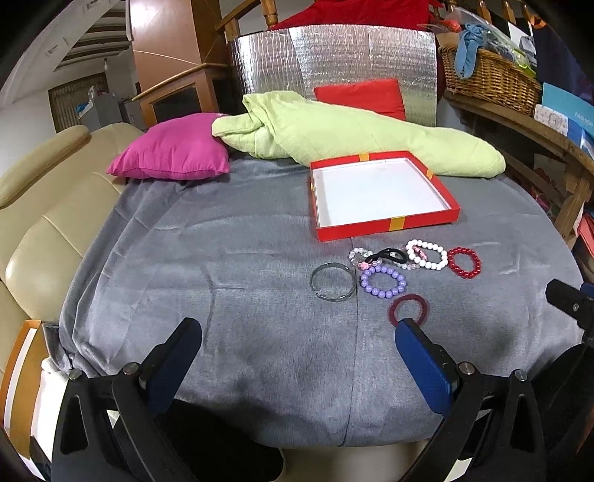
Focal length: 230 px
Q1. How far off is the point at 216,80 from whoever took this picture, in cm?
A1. Depth: 78 cm.

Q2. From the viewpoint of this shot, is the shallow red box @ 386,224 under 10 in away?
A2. no

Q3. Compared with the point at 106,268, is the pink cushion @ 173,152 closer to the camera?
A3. no

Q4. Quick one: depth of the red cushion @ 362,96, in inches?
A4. Somewhere near 33 in.

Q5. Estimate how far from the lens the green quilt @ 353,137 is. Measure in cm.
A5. Somewhere near 51 cm.

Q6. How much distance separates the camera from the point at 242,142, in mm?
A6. It's about 569 mm away.

